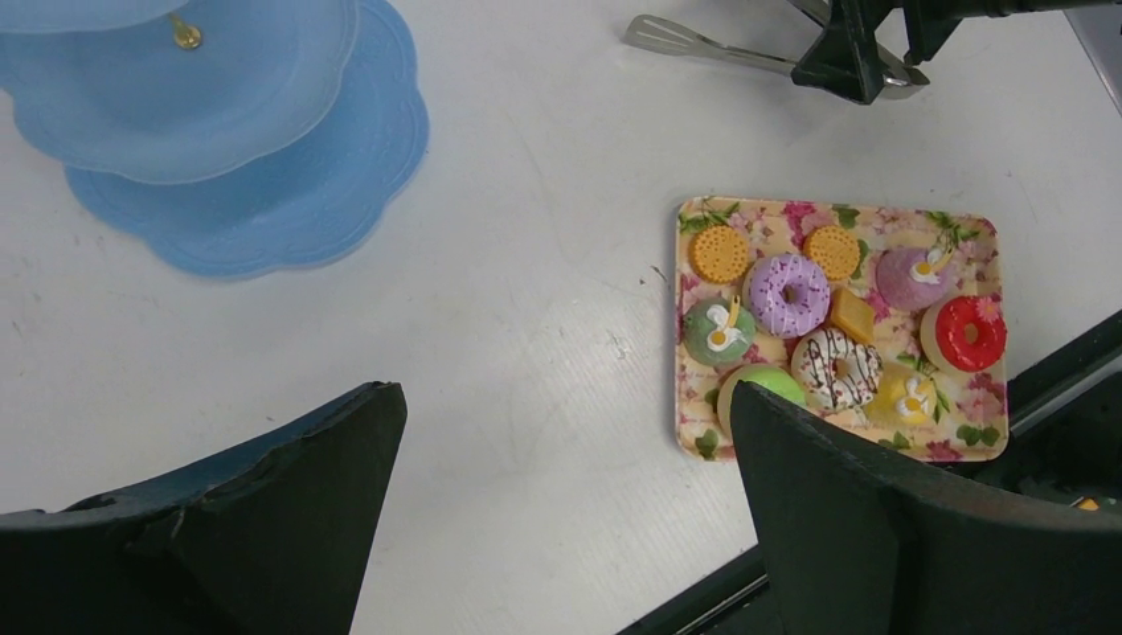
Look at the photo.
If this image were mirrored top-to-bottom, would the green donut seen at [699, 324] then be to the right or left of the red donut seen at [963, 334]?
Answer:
left
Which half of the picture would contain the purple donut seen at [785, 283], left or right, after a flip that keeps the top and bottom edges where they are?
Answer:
left
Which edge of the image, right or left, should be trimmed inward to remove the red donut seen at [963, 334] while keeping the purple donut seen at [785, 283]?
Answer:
right
